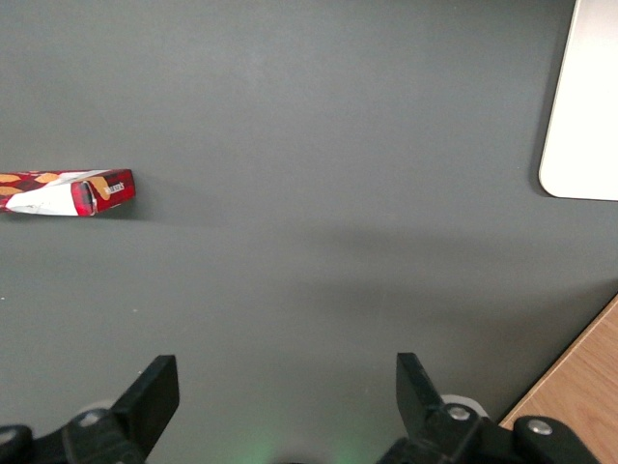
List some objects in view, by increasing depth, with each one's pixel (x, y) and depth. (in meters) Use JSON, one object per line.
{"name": "red cookie box", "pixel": [77, 193], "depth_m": 0.431}
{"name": "white rectangular board", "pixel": [579, 159], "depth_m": 0.497}

